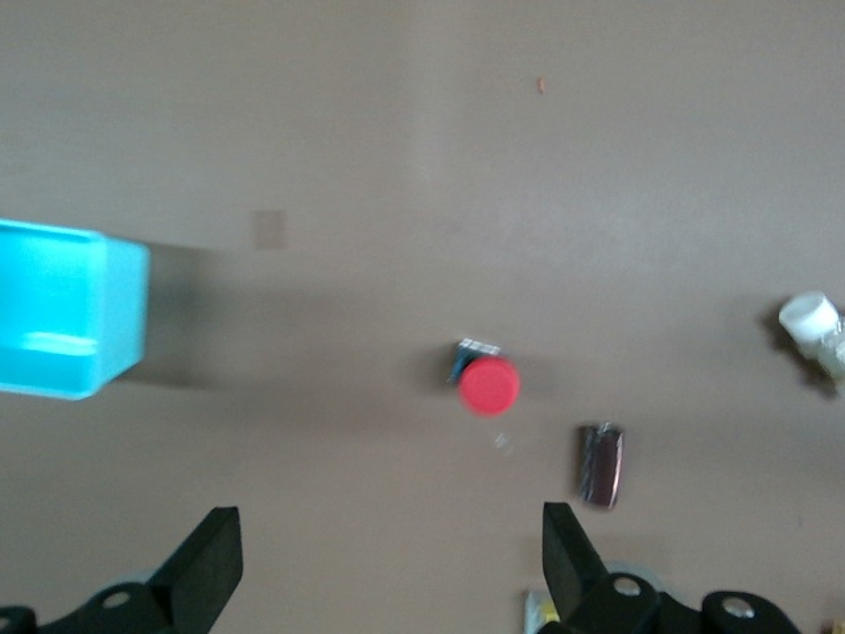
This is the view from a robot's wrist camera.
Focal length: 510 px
In image space, the end effector points at the cyan box at pixel [67, 309] after moving up.
The gap from the gripper tips to the red button at pixel [489, 386] is around 0.176 metres.
The gripper's remaining advance to be level with the cyan box at pixel [67, 309] is 0.228 metres.
Relative to my fingers, the cyan box at pixel [67, 309] is on my left.
